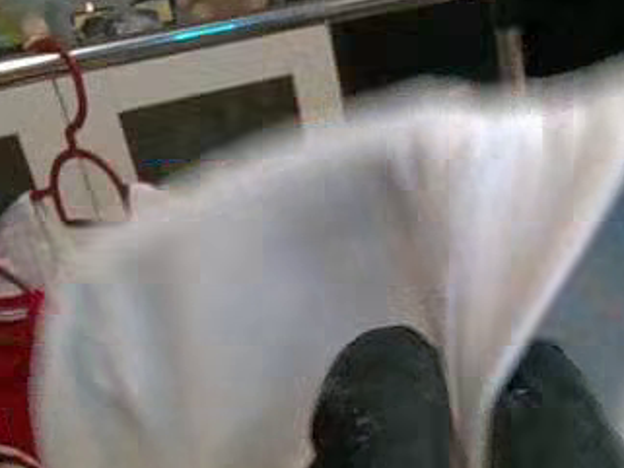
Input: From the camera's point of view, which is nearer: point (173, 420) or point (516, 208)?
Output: point (516, 208)
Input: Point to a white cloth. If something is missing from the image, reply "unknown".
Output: (251, 371)
